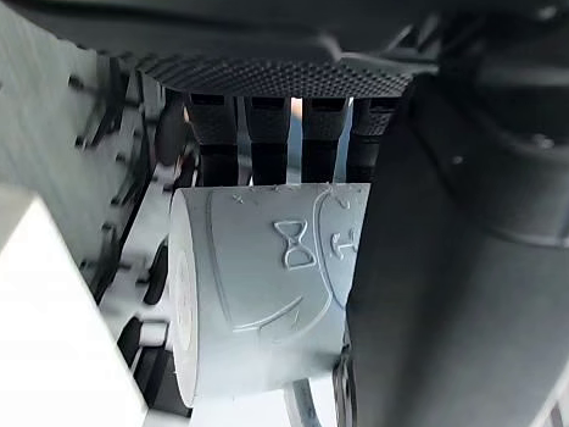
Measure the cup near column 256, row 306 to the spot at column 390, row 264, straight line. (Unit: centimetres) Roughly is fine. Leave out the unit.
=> 5
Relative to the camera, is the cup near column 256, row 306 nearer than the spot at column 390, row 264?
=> nope
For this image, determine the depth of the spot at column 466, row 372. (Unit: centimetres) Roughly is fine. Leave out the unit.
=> 5
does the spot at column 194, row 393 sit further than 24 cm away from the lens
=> nope
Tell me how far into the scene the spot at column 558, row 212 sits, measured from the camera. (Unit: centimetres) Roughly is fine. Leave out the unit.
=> 4
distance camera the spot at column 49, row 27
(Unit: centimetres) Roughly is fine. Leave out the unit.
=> 5
